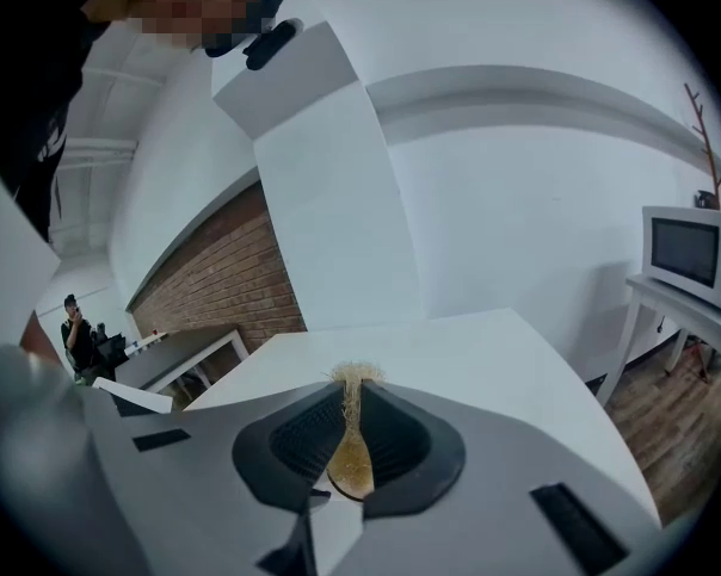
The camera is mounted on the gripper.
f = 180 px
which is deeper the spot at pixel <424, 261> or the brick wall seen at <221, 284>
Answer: the brick wall seen at <221, 284>
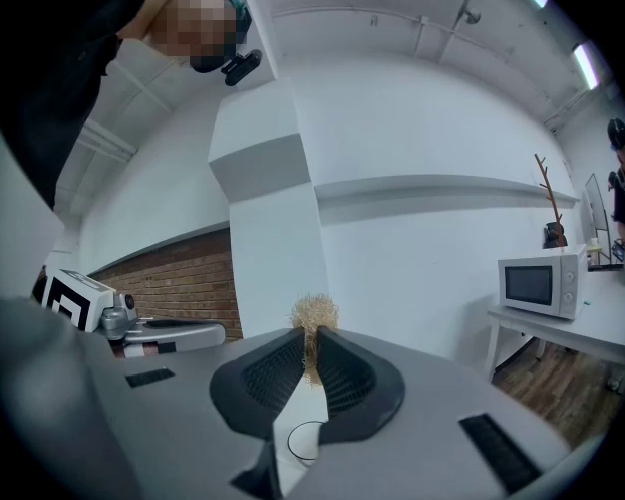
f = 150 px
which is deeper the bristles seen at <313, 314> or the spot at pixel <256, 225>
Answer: the spot at pixel <256, 225>
